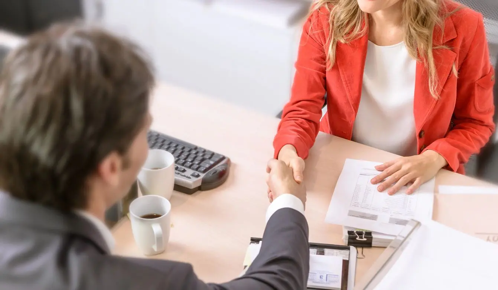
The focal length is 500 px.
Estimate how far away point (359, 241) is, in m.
0.933
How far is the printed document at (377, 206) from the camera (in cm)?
101.9
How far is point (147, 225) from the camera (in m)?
0.895
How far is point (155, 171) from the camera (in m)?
1.001
